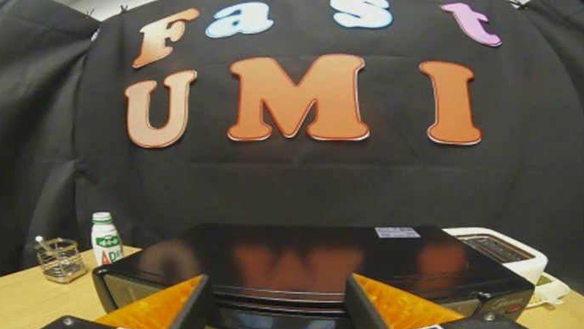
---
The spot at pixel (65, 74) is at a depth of 74.4cm.
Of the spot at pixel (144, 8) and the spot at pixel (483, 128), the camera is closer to the spot at pixel (483, 128).
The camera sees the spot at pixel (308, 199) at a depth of 66.2cm.
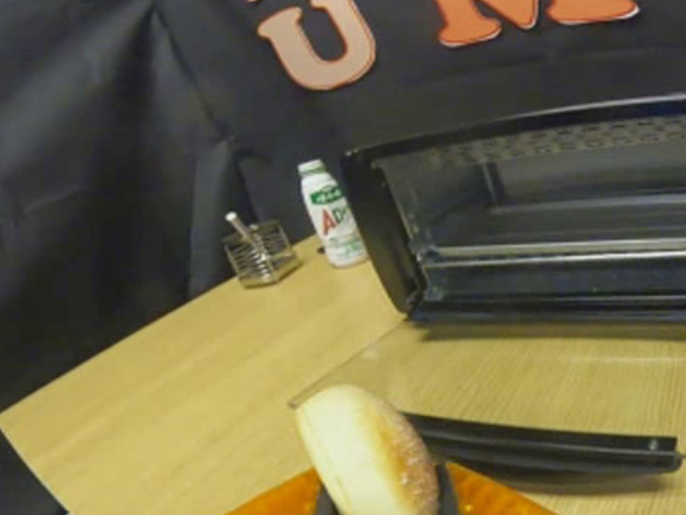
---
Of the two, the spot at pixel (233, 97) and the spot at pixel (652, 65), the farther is the spot at pixel (233, 97).
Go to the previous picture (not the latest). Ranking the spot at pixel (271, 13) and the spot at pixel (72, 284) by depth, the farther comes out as the spot at pixel (271, 13).
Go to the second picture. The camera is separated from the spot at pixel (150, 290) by 113.7cm.
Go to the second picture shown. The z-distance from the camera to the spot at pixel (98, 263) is 103.8cm.
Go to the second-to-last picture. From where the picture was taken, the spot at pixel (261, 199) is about 68.4cm away.
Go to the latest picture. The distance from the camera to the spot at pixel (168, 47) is 112.6cm.
